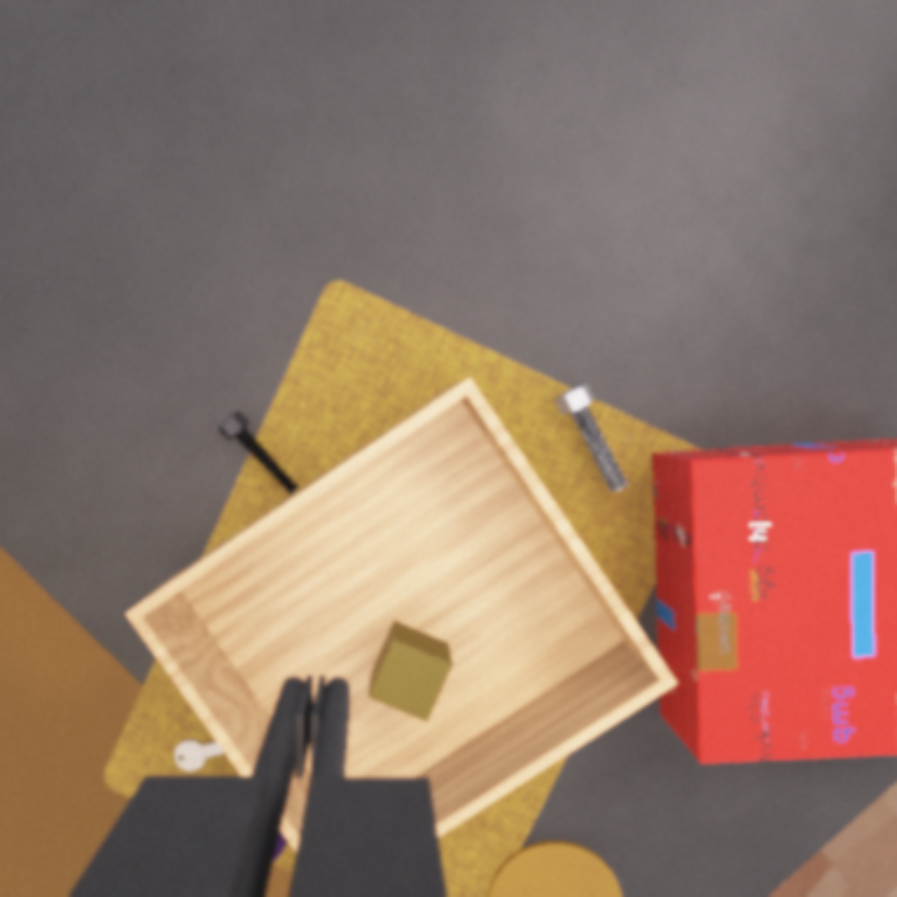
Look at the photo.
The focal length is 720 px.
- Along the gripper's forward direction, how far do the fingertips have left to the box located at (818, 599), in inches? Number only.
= 9.9
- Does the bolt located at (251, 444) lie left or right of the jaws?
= left
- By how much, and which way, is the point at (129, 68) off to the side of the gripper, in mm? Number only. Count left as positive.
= 138
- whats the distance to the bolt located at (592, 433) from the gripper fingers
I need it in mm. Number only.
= 337
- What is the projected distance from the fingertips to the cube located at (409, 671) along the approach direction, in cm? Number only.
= 28.2
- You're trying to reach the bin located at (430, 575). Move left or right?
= right
